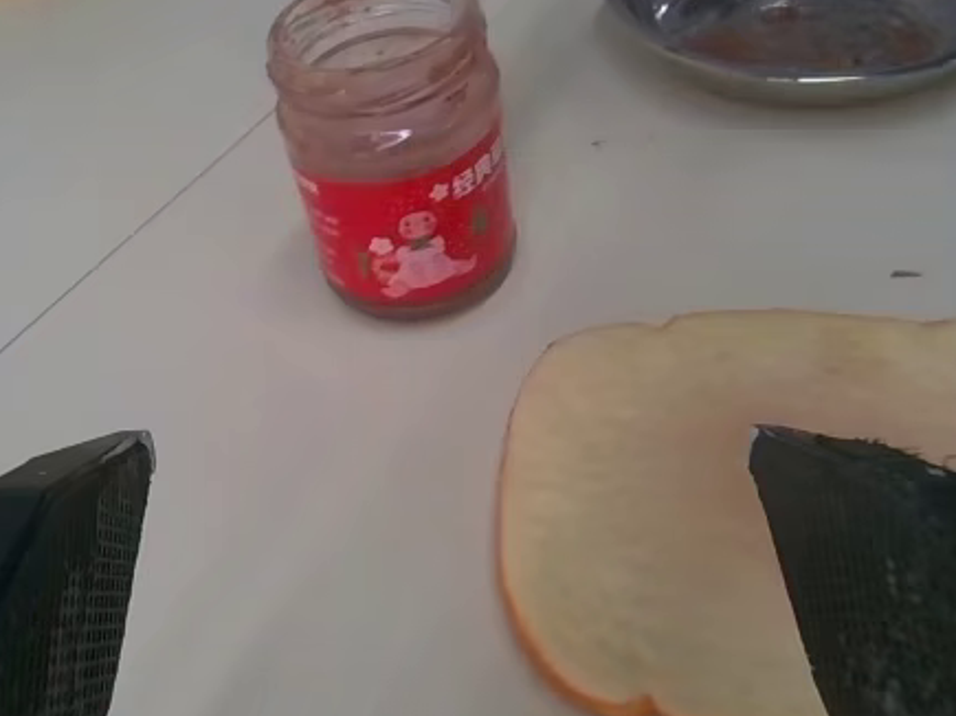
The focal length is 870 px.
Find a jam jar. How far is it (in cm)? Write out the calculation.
Location: (396, 148)
Edges: (294, 169), (501, 117)
Apparent size = sqrt((501 - 294)**2 + (169 - 117)**2) = 213 px
Real size ~ 5.2 cm
Depth = focal length * real size / apparent size = 870 * 5.2 / 213 = 21.2 cm
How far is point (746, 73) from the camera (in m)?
0.261
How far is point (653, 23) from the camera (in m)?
0.309
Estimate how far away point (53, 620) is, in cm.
7.2
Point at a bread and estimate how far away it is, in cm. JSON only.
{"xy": [667, 530], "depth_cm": 17.7}
